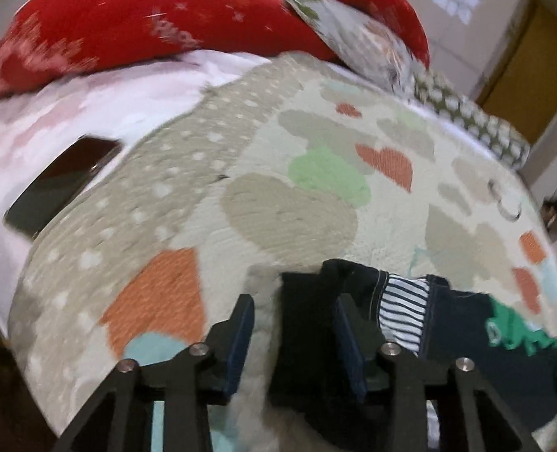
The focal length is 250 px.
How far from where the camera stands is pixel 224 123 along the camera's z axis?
287 millimetres

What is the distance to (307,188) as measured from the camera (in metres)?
0.253

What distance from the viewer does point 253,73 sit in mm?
384

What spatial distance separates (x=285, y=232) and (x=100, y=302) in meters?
0.155

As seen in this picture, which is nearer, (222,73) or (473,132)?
(222,73)

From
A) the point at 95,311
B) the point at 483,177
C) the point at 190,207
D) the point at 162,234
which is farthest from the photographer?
the point at 483,177

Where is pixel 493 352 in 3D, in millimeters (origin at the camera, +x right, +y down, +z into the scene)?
(196, 115, 147)

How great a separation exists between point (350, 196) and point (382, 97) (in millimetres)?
388

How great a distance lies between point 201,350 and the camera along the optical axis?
6.7 centimetres

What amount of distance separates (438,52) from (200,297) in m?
2.216

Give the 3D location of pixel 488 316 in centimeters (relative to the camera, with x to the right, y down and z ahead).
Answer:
(20.1, 8.6, 16.9)

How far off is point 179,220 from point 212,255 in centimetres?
4.3

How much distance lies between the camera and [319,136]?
0.320 metres

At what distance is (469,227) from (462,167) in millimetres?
181

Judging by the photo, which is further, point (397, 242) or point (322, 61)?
point (322, 61)

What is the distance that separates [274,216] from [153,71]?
0.439 metres

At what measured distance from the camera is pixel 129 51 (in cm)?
36.7

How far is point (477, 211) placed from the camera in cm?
31.1

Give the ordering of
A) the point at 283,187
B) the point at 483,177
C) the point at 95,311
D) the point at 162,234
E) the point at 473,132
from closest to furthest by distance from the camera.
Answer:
the point at 95,311, the point at 162,234, the point at 283,187, the point at 483,177, the point at 473,132

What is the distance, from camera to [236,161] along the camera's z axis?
0.255m

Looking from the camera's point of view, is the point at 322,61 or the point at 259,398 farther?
the point at 322,61

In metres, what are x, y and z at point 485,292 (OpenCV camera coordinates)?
(0.241, 0.076, 0.217)

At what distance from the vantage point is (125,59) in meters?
0.381
